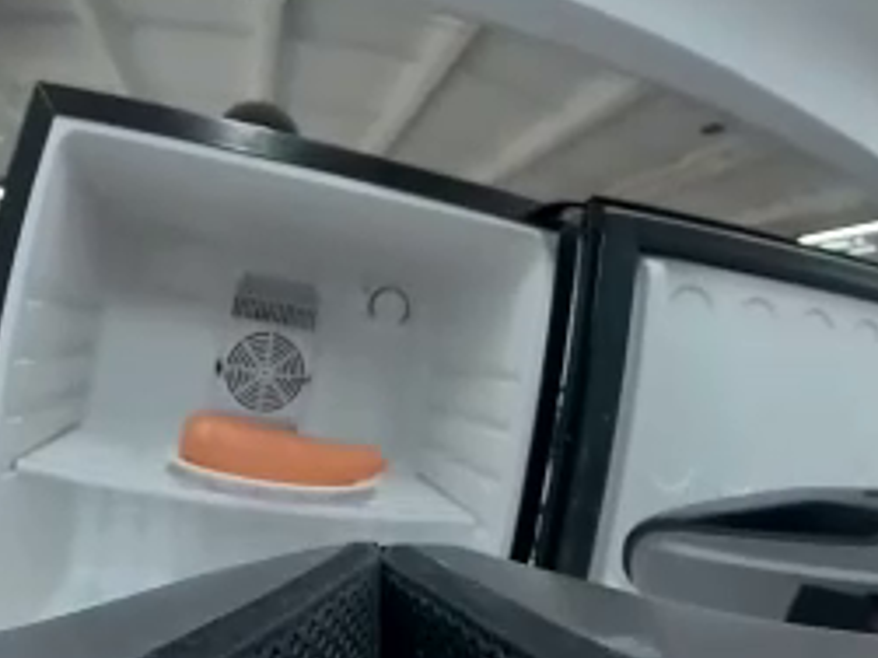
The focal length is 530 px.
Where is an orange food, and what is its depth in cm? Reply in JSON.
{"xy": [218, 442], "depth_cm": 38.3}
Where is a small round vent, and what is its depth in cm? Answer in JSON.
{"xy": [264, 369], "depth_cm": 52.9}
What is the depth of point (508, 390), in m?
0.407
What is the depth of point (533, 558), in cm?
35.3
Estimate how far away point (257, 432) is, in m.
0.400
